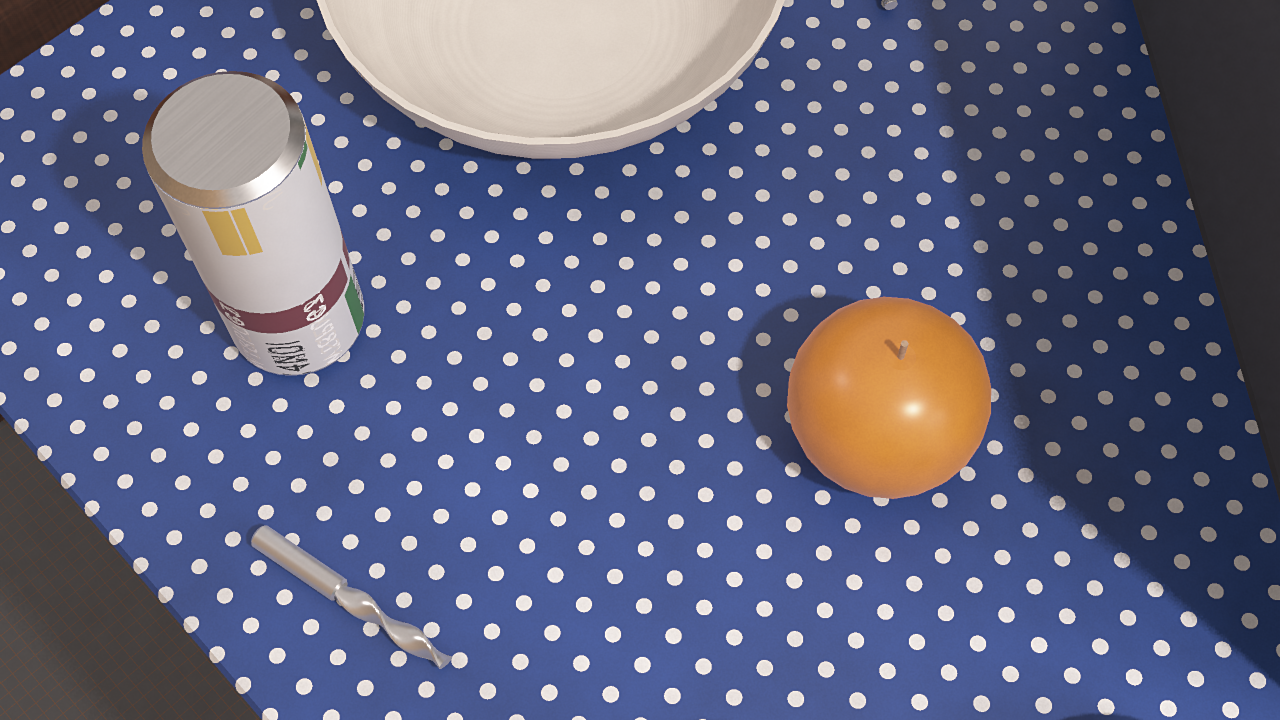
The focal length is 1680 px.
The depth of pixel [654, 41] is seven hundred nineteen millimetres.
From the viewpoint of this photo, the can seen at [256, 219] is five hundred forty-nine millimetres away.
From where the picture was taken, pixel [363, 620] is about six hundred thirteen millimetres away.
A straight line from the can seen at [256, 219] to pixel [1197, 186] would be three hundred seventy millimetres long.
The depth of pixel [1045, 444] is six hundred forty-one millimetres.
